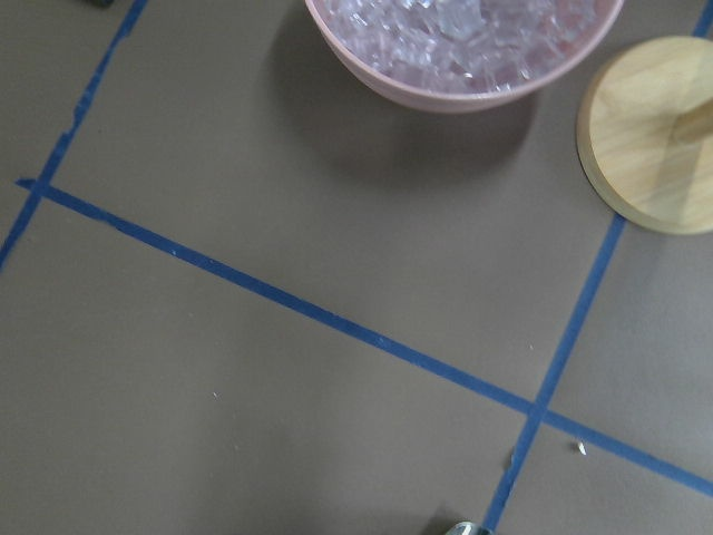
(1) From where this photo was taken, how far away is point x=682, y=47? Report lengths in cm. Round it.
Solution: Close to 38cm.
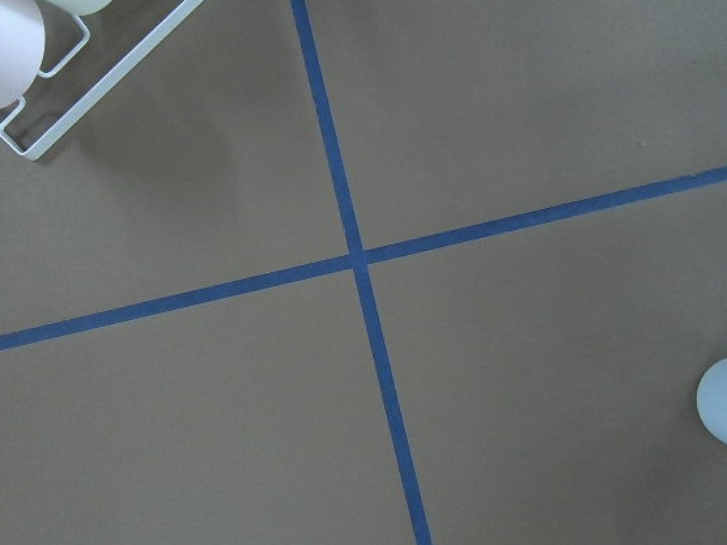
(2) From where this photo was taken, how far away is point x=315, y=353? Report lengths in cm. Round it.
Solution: Close to 41cm.
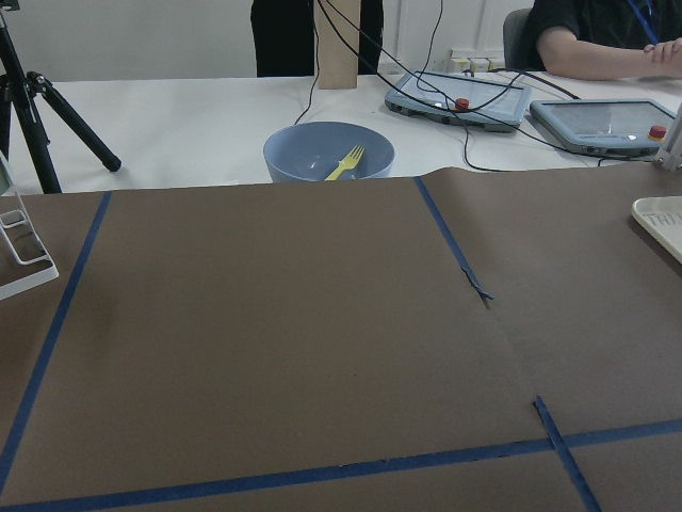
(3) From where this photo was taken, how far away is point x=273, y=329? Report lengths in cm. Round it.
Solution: Close to 45cm.
